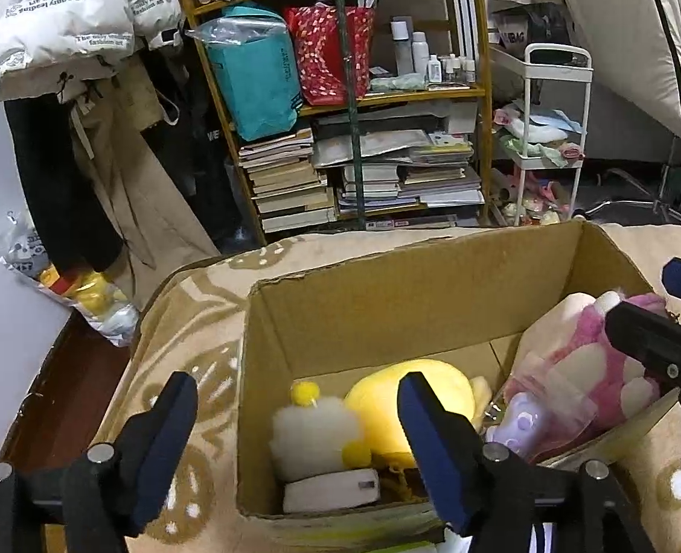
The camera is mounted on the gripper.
the camera and the surface at (237,294) less than 220 mm apart?
No.

the camera and the surface at (28,313) less than 1600 mm apart?
Yes.

the camera and the cardboard box near (424,304) less than 570 mm apart?
Yes.

the camera and the surface at (102,345) less than 650 mm apart?
No.

the camera and the surface at (476,369) less than 160 mm apart?
No.

